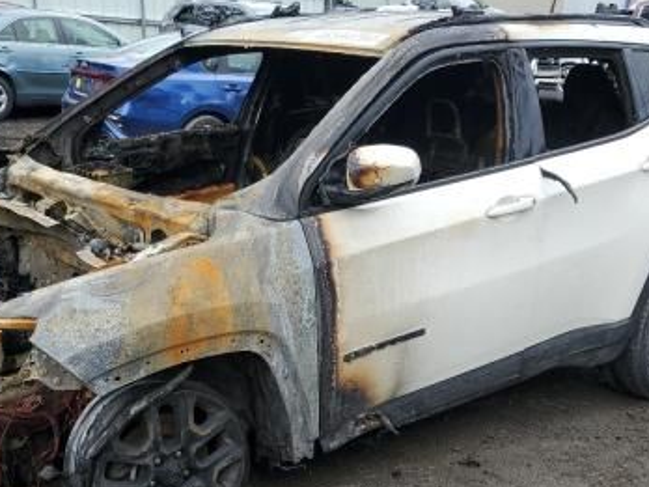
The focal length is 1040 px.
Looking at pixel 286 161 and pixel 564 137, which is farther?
pixel 564 137

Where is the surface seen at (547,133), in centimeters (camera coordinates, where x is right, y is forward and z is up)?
(97, 471, 48)

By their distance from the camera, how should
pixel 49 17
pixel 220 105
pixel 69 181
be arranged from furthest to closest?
pixel 49 17 > pixel 220 105 > pixel 69 181

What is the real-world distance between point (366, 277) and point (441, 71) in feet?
4.08

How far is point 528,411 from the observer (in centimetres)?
503

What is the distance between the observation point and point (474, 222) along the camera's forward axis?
13.2ft

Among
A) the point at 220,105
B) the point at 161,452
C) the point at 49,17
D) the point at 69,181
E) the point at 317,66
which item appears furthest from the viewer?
the point at 49,17

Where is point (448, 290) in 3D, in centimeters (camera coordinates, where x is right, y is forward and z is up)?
(46, 396, -18)

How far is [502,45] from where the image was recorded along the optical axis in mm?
4297

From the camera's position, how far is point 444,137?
473 centimetres

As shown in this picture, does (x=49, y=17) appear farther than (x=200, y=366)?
Yes

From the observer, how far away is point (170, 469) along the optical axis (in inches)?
136

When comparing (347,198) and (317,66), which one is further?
(317,66)

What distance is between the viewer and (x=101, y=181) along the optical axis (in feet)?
15.0

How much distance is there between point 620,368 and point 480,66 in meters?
1.63

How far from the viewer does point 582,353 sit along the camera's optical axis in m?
4.67

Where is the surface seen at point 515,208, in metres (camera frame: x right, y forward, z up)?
(0.74, 4.15, 0.13)

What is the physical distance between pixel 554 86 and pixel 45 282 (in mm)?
2515

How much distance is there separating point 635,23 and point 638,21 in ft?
0.26

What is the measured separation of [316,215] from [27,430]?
1.23 metres

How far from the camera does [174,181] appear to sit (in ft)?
17.1

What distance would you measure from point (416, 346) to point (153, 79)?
187 centimetres

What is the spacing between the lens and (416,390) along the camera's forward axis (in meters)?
4.01
